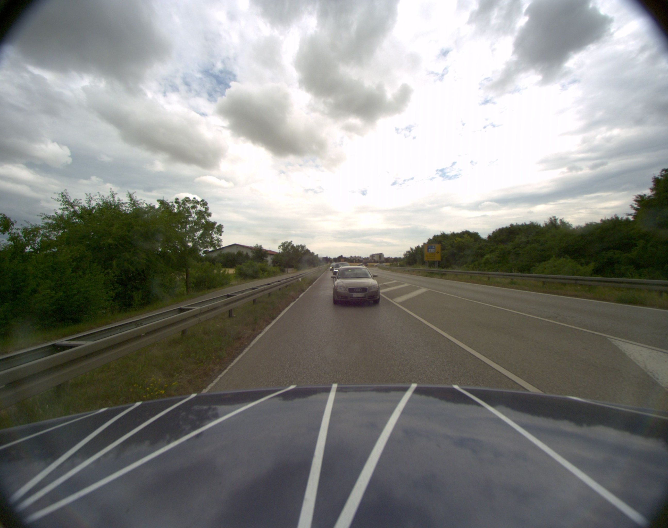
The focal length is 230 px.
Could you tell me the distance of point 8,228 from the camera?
6.00 meters

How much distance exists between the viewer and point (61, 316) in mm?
6046

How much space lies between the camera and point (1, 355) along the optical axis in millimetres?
4630

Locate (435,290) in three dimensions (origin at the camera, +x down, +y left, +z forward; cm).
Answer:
(133, -555, 1304)

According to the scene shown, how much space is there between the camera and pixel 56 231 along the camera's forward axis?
853 centimetres

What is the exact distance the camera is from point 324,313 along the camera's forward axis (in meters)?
7.82

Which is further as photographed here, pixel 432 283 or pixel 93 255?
pixel 432 283

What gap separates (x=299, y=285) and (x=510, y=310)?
37.2 ft

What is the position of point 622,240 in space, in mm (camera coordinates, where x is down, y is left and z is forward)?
(-1997, -22007, 17957)

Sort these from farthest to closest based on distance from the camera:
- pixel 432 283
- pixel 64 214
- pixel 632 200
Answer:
pixel 632 200 → pixel 432 283 → pixel 64 214

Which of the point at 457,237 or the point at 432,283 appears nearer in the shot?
the point at 432,283

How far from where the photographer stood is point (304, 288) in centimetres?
1483

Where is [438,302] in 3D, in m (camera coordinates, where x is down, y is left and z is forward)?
(1.42, -4.05, 9.22)

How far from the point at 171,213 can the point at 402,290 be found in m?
12.8

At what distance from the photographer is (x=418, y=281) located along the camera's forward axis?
61.0ft

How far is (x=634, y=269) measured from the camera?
643 inches

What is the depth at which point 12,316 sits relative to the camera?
528 centimetres

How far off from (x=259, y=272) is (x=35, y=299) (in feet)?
76.8

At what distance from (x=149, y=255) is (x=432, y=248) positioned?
2682 cm

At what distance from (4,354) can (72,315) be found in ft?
7.67

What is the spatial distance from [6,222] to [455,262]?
41.3 metres

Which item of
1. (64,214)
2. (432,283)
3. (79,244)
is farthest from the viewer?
(432,283)

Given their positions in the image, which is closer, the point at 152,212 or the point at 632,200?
the point at 152,212
